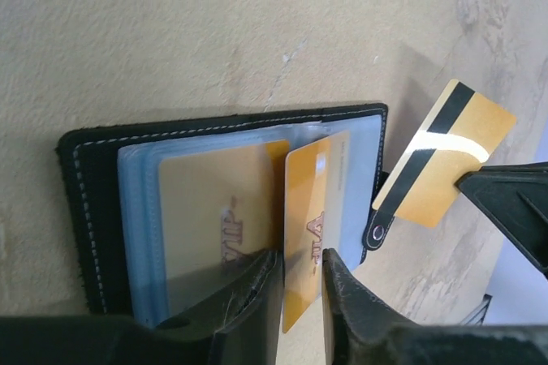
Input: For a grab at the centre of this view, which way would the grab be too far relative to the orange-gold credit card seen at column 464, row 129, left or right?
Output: Left.
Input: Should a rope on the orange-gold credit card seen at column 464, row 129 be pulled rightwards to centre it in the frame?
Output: No.
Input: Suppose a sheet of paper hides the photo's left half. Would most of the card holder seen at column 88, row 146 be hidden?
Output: Yes.
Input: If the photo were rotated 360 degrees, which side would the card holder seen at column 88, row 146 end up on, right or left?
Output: Left.
